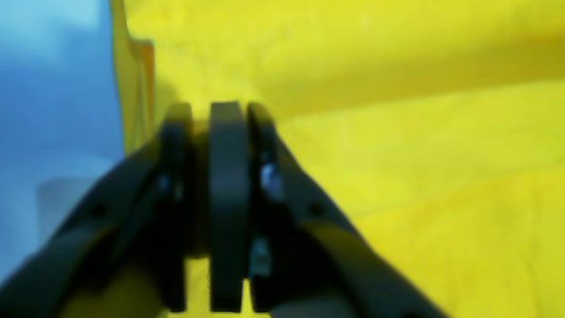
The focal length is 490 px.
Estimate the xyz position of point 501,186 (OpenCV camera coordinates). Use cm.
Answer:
(7.6, 1.0, 18.5)

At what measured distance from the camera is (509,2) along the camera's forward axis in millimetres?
166

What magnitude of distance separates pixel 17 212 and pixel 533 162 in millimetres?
189

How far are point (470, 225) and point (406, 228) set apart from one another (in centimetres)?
2.3

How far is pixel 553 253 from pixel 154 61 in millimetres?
161

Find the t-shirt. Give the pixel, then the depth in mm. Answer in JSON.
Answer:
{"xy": [481, 62], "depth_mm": 171}

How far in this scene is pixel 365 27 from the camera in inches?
6.47

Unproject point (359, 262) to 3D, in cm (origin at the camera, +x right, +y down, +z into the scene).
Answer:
(1.1, 1.6, 7.6)

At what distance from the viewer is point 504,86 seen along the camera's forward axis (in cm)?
17.3

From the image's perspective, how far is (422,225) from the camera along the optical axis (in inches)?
7.29

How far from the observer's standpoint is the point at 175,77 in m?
0.165

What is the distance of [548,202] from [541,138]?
2.5 centimetres

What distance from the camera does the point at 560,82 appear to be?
0.175 m

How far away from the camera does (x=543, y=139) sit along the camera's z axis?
18.0cm

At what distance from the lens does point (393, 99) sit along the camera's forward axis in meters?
0.172
